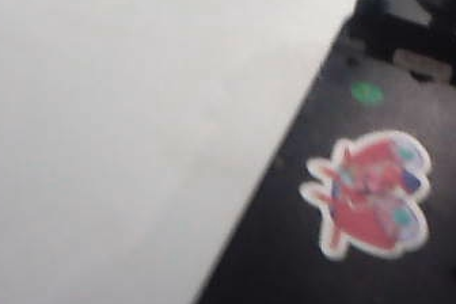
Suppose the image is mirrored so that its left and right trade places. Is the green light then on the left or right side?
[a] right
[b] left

[b] left

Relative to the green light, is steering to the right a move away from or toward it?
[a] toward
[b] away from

[a] toward

